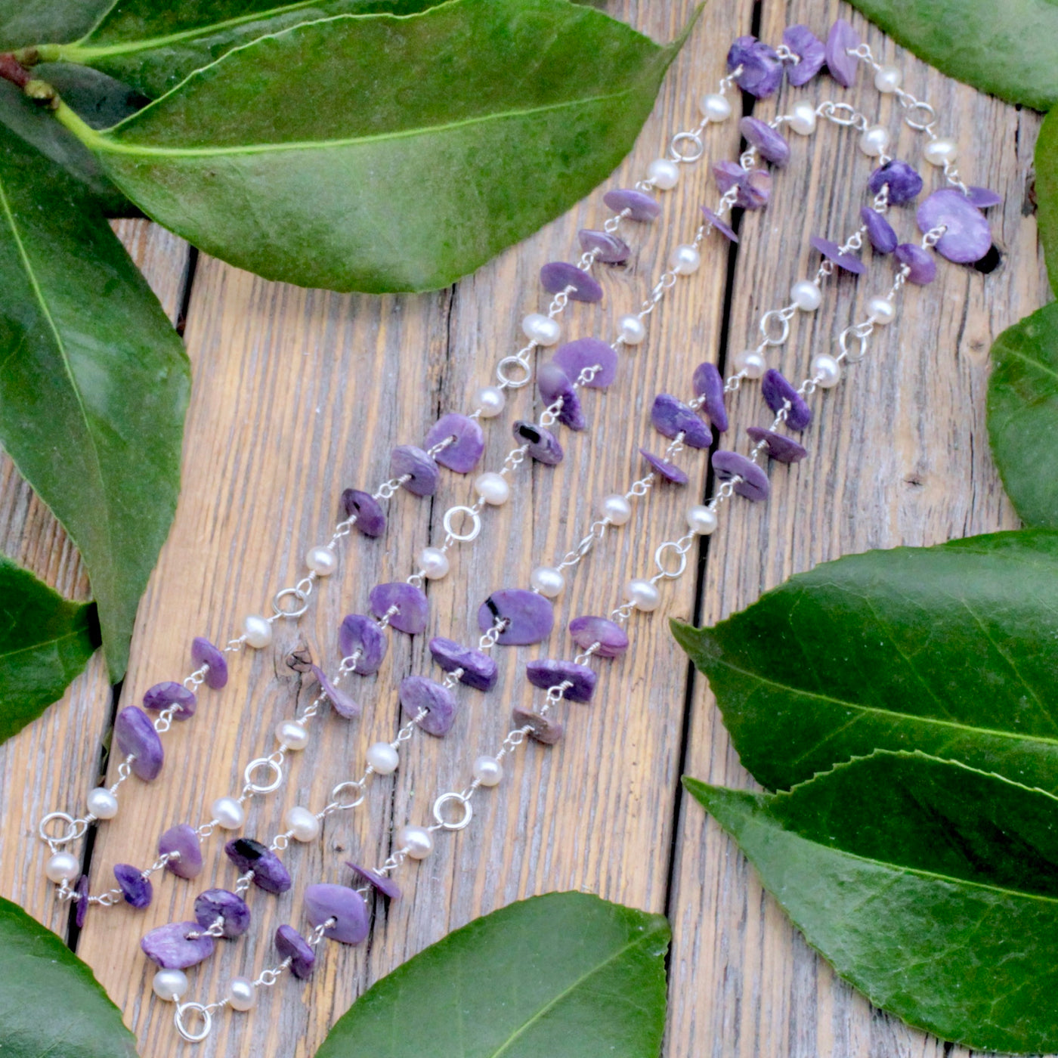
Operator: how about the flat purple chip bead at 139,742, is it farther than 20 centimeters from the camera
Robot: yes
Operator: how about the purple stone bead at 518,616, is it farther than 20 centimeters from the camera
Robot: yes
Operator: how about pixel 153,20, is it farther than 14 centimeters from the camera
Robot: yes
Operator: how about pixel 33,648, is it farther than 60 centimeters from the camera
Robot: no
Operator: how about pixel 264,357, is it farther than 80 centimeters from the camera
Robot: no
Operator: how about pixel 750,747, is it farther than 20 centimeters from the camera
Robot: yes
